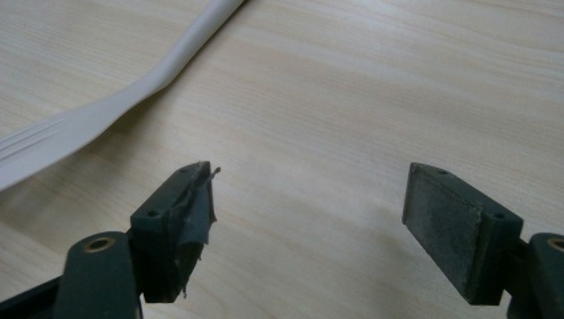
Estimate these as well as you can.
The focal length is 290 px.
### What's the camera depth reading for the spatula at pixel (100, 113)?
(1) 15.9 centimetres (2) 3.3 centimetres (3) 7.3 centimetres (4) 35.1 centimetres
(1)

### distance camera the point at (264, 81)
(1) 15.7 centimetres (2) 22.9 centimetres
(1)

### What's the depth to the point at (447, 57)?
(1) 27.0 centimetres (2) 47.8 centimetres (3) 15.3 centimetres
(3)

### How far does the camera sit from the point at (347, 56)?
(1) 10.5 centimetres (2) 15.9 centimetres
(2)

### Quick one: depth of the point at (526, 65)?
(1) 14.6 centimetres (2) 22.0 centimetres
(1)

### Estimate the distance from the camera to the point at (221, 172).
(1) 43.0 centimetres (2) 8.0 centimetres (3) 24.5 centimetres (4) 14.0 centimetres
(4)

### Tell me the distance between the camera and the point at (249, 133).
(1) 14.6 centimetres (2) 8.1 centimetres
(1)

